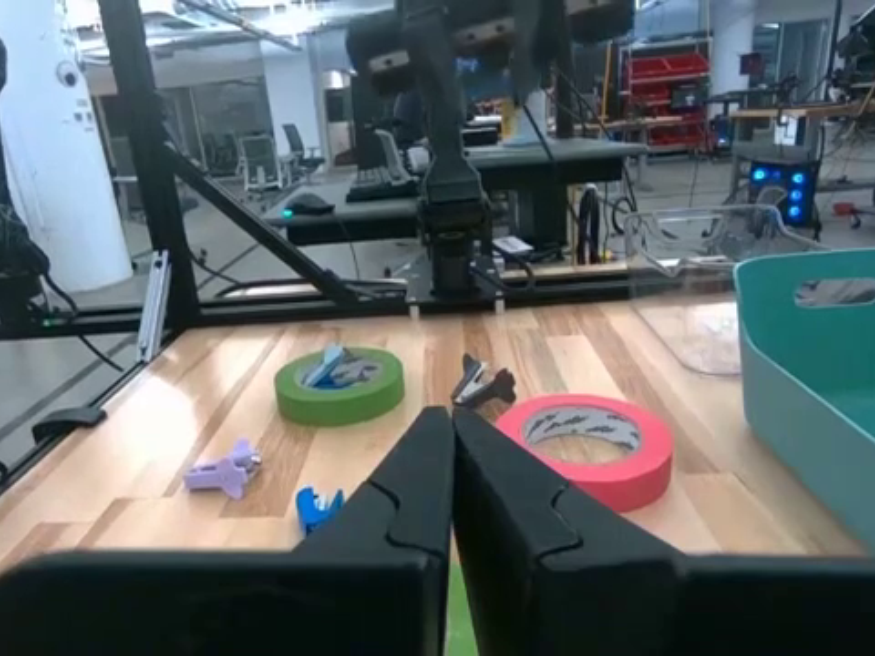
Align with the green tape roll: left or right? Reply in plain English.
Answer: Confirmed: left.
Give the along-axis distance from the fingertip plane to the green tape roll. Reply in plain English.
Answer: About 356 mm.
